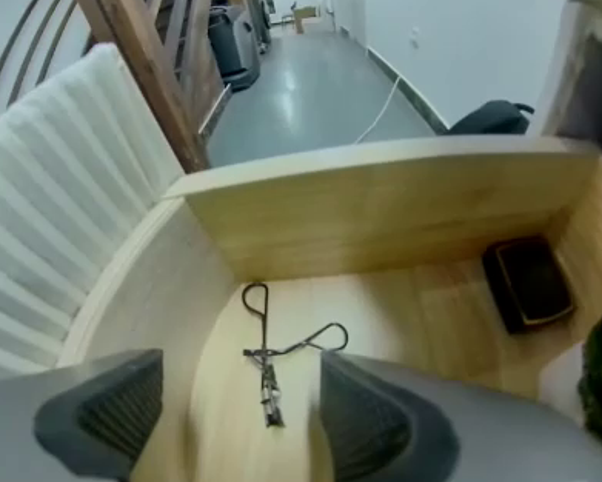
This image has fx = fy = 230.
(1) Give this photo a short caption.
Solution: Eyelash curler in a wooden drawer
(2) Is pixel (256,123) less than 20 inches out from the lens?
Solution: No
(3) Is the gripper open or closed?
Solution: The gripper is open, with a gap between its two fingers.
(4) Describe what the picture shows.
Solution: A gripper with two dark ridged fingertips reaches over a light wooden drawer or box holding a metal eyelash curler and a small black object, with a grey floor and white wall beyond.
